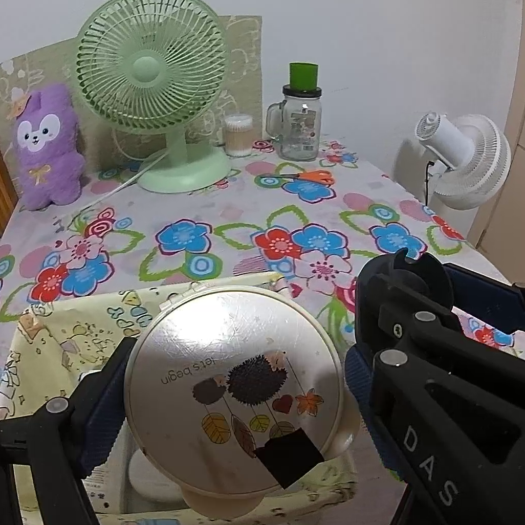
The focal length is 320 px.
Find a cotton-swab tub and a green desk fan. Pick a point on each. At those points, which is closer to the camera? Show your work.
Cotton-swab tub: at (238, 134), depth: about 57.0 cm
Green desk fan: at (152, 80), depth: about 33.7 cm
Depths: 33.7 < 57.0
Answer: green desk fan
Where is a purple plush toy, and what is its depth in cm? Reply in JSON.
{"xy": [48, 147], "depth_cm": 43.2}
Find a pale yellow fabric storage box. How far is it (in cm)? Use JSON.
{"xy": [70, 336], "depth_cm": 21.2}
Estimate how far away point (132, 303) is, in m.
0.20
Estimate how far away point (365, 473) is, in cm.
18.7
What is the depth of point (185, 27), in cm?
30.3
